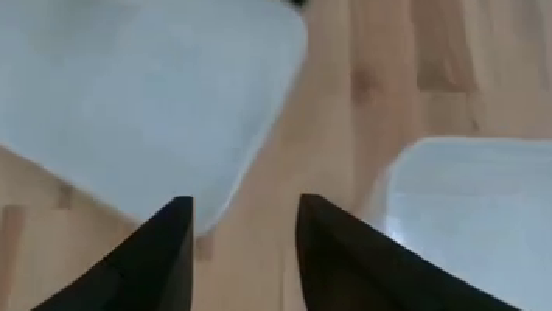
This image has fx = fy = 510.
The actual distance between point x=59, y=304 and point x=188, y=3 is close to 32.1 centimeters.
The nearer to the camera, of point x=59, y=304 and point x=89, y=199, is point x=59, y=304.
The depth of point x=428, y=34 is 36.4 centimeters.
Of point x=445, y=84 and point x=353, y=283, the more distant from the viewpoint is point x=445, y=84.
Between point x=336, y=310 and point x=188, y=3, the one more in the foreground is point x=336, y=310.
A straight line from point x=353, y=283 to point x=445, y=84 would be 30.4 centimeters long.
